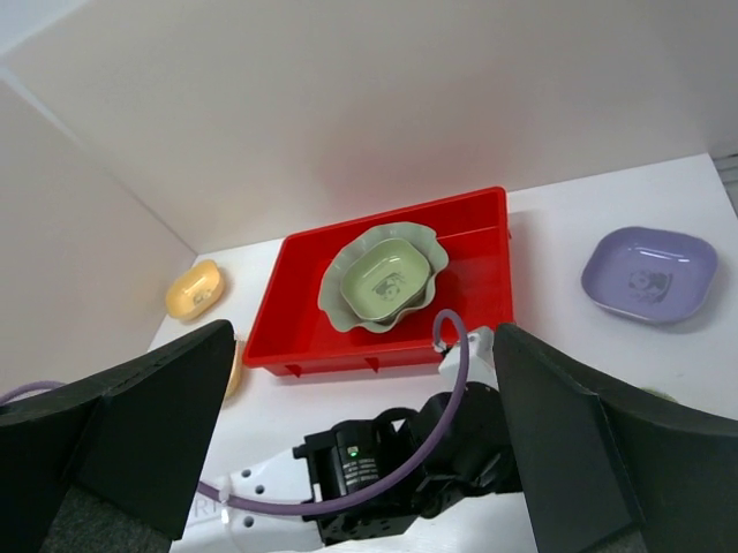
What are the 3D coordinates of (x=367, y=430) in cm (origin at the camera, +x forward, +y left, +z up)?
(35.8, 1.0, -12.4)

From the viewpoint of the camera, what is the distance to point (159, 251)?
105.9 centimetres

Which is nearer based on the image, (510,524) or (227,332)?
(227,332)

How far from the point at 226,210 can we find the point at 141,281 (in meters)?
0.250

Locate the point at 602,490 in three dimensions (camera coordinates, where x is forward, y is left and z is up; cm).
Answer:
(7.6, -3.8, -3.7)

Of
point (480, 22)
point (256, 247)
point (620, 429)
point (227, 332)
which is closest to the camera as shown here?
point (620, 429)

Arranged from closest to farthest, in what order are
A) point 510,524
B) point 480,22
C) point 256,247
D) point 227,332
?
point 227,332, point 510,524, point 480,22, point 256,247

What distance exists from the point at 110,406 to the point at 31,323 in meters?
0.918

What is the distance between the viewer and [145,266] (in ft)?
3.350

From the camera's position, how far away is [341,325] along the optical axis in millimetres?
708

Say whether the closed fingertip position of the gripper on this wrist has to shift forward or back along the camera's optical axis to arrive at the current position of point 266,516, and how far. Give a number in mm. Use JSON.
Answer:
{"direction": "forward", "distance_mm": 160}

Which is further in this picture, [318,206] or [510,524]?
[318,206]

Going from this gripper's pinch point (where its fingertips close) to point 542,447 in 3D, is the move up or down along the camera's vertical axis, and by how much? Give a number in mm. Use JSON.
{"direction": "down", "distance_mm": 21}

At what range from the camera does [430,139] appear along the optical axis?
0.769 metres

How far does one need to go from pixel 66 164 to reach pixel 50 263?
8.08 inches

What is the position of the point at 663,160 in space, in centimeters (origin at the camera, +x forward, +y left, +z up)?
(72.4, -45.9, 18.2)

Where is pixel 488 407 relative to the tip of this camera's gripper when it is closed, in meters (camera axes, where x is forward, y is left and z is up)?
(0.186, -0.087, -0.080)

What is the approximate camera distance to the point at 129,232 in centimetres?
99.7

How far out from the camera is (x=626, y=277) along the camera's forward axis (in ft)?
2.042

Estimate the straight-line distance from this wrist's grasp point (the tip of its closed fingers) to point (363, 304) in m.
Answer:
0.619

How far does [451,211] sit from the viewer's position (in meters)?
0.776

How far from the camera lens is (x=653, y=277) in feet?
1.992

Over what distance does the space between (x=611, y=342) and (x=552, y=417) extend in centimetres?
55.0

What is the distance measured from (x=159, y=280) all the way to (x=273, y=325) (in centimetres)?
41.9

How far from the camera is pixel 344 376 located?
0.722 m

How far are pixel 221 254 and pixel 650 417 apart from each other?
3.694 feet

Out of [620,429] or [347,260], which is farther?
[347,260]
